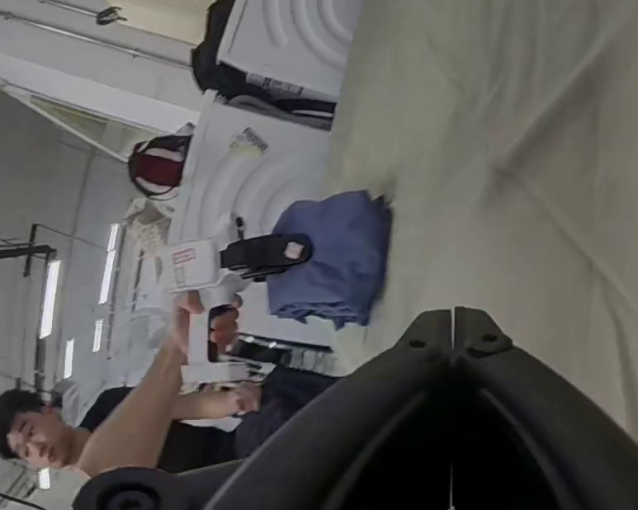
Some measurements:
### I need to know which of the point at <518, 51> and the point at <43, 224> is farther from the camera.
point at <43, 224>

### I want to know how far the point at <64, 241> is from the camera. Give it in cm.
460.9

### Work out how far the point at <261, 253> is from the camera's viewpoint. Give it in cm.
57.9

